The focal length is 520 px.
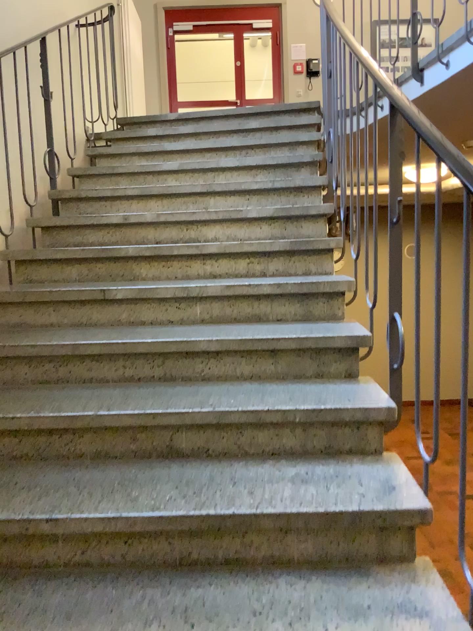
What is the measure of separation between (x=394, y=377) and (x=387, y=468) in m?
0.28

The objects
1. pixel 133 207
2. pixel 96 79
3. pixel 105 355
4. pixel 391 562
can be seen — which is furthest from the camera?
pixel 96 79

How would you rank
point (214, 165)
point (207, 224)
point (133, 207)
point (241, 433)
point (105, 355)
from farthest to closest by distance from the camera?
point (214, 165), point (133, 207), point (207, 224), point (105, 355), point (241, 433)

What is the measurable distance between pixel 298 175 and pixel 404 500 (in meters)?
2.20

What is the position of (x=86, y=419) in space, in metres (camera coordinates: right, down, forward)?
(-0.46, 0.34, 1.62)

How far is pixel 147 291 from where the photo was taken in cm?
225

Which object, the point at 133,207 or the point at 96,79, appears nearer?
the point at 133,207

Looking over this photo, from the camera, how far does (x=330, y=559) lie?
1351 mm

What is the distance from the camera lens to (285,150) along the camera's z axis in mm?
3432

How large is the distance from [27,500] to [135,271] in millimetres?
1269

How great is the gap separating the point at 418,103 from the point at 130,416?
2692mm

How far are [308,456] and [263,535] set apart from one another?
33 centimetres

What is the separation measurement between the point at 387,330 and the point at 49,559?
117 centimetres

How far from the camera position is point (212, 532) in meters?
1.34

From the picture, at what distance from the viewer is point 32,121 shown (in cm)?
284

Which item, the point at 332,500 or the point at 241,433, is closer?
the point at 332,500

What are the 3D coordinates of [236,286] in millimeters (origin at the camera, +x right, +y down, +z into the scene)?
(4, -93, 2162)

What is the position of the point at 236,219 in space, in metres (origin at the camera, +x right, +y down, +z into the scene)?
(0.01, -0.46, 2.69)

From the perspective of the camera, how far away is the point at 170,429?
1.62 meters

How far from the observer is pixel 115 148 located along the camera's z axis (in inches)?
146

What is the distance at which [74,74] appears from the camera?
11.6ft

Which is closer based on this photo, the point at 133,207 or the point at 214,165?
the point at 133,207

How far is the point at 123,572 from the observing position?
136 centimetres
